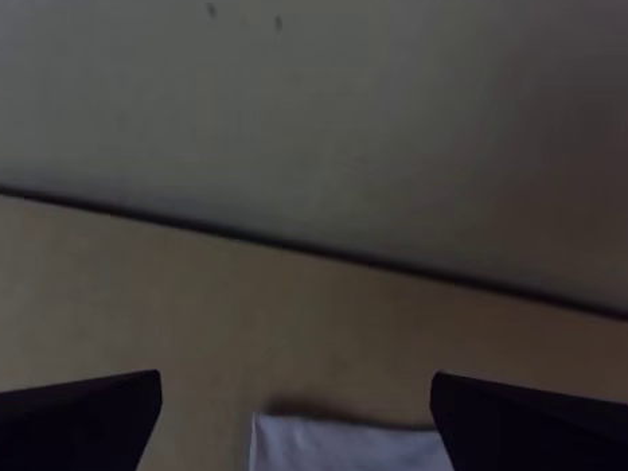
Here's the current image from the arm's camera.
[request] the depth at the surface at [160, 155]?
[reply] Approx. 25.6 centimeters
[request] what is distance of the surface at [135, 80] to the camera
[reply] Approx. 21.6 centimeters
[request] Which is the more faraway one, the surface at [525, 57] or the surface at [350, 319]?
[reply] The surface at [350, 319]
